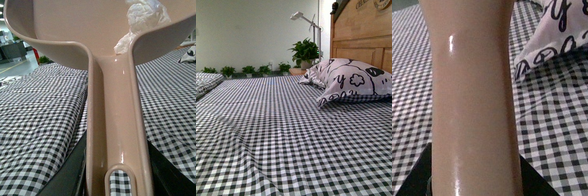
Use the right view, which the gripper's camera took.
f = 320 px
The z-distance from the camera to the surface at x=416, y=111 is 28.5 inches.
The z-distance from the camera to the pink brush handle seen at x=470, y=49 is 3.5 inches.
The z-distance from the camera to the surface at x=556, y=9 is 26.4 inches.
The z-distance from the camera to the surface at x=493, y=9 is 3.7 inches.
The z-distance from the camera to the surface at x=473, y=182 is 2.9 inches.
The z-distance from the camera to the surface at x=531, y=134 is 22.5 inches.
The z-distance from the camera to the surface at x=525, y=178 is 3.2 inches.
